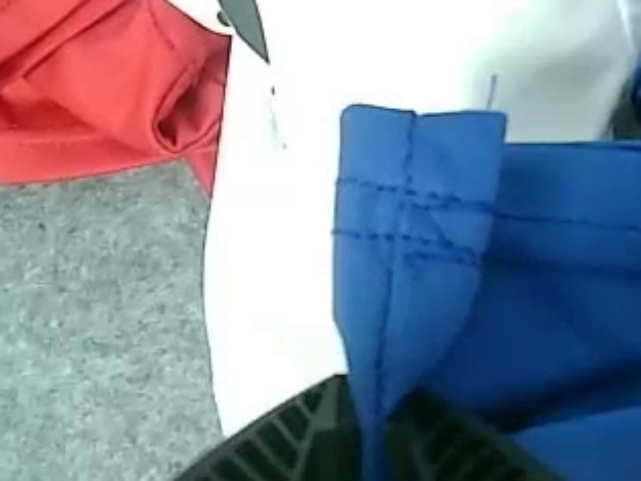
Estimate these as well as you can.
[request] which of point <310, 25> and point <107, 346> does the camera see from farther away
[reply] Point <107, 346>
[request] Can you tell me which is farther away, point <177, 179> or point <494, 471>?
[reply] Point <177, 179>
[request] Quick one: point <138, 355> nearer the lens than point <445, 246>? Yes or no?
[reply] No
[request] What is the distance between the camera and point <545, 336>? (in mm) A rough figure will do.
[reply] About 145 millimeters
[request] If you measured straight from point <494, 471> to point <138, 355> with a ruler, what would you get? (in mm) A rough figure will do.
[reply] About 165 millimeters
